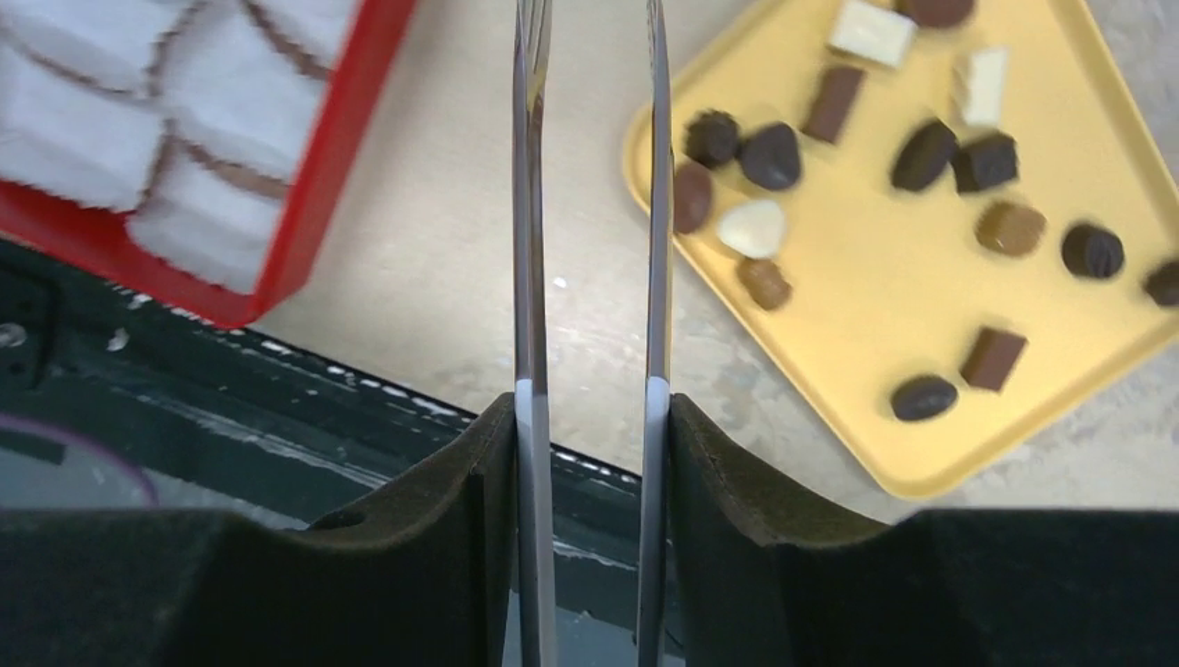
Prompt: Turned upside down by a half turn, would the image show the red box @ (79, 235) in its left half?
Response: no

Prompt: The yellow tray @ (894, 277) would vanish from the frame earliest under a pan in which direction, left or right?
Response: left

